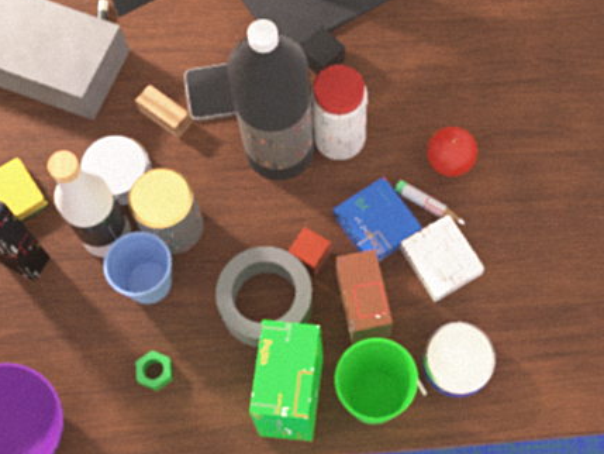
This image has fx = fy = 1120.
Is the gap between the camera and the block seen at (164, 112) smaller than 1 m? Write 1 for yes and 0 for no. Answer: 0
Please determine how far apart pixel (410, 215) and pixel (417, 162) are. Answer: approximately 0.09 m
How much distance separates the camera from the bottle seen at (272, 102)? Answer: approximately 1.22 m
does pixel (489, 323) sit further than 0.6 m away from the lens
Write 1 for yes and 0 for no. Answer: 1
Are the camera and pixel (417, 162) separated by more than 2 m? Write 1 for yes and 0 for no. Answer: 0
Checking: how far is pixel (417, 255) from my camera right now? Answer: approximately 1.37 m
